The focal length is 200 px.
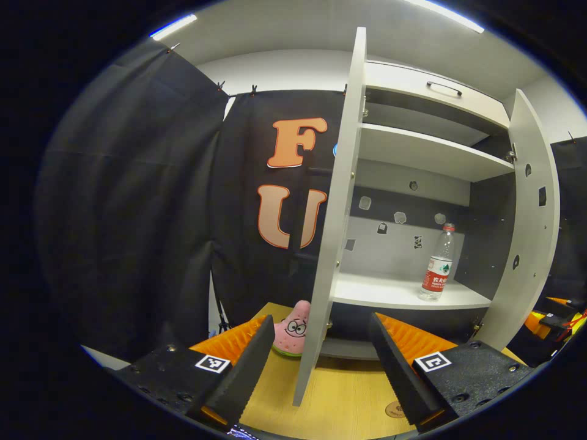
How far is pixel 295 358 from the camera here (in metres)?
0.481

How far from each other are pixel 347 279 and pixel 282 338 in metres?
0.305

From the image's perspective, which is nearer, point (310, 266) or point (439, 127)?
point (439, 127)

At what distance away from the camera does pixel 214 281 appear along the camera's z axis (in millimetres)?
894

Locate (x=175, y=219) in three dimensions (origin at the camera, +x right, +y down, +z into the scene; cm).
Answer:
(-50.5, -0.6, 72.2)

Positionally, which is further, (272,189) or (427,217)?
(272,189)

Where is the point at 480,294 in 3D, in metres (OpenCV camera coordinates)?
(0.571, 0.272, 0.351)

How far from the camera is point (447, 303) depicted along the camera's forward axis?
332mm

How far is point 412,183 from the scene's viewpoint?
0.619 meters

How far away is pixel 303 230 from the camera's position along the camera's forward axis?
863 millimetres

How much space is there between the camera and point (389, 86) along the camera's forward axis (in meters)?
0.368

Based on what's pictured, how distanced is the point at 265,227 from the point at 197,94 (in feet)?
2.958

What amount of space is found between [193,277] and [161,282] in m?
0.172

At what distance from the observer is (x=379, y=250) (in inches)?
25.75

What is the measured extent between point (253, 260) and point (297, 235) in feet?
0.852

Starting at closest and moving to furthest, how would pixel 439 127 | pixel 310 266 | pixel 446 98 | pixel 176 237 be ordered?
pixel 446 98 → pixel 439 127 → pixel 176 237 → pixel 310 266

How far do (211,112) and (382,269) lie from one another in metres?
1.220

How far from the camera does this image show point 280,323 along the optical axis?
1.870 ft

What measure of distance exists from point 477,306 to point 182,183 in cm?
116.5

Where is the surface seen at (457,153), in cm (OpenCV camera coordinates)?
(43.7, -21.4, 36.6)

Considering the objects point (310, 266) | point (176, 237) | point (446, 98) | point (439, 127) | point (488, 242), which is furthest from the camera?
point (310, 266)

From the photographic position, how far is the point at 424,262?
1.995 feet
